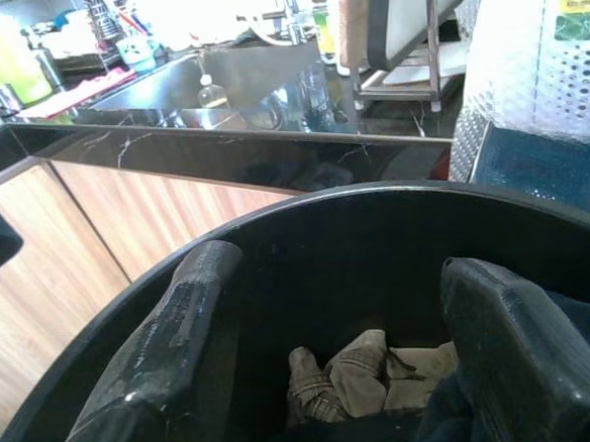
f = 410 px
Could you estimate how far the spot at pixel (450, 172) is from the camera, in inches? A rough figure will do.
16 in
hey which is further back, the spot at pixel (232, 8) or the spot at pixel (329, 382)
the spot at pixel (232, 8)
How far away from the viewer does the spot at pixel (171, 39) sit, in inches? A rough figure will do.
51 in
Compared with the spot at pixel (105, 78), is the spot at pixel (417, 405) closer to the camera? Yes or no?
yes
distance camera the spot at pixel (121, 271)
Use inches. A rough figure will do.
48 in
